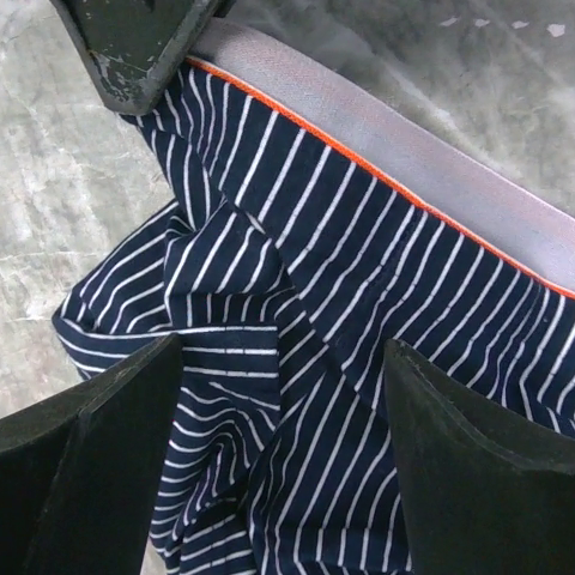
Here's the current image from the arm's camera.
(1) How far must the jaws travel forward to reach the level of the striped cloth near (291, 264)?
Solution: 1.4 cm
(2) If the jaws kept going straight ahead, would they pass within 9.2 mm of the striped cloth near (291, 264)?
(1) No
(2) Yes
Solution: 1
